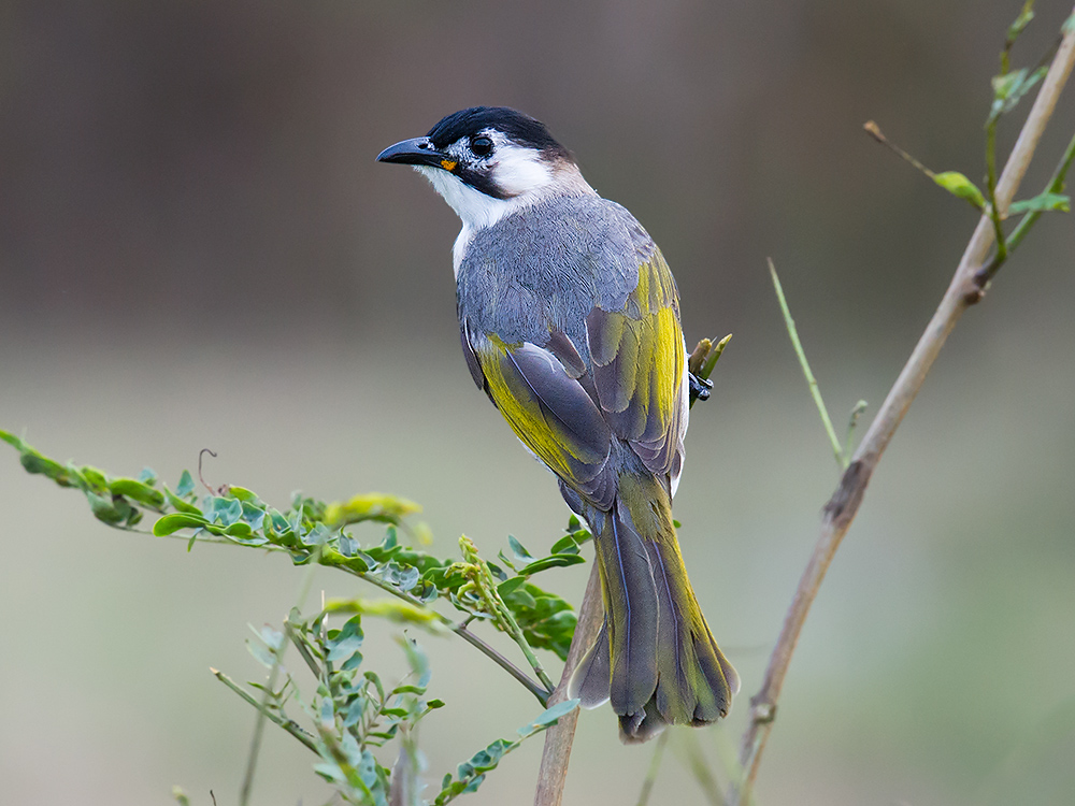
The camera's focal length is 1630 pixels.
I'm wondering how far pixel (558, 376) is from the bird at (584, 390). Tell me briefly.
Roughly 8mm.
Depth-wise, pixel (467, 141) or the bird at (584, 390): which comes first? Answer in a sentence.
The bird at (584, 390) is nearer.
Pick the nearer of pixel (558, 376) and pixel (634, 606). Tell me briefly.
Pixel (634, 606), I think.
